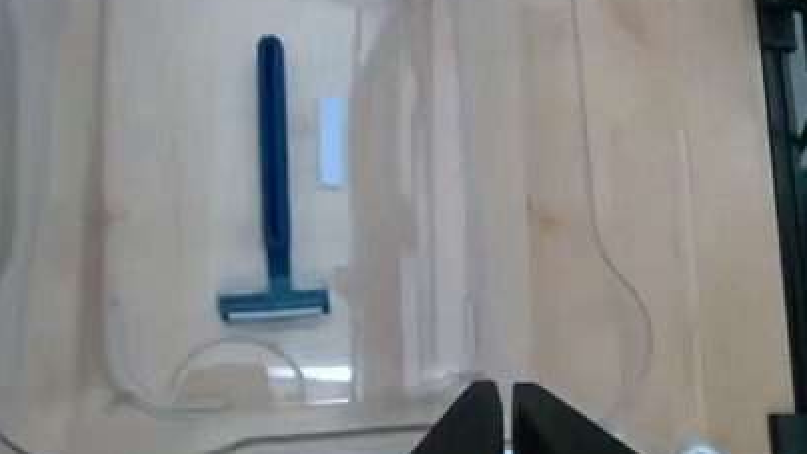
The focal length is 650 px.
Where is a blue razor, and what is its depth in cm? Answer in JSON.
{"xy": [268, 179], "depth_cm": 25.7}
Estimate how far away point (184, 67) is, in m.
0.26
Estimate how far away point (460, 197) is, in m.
0.29
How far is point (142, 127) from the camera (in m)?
0.25
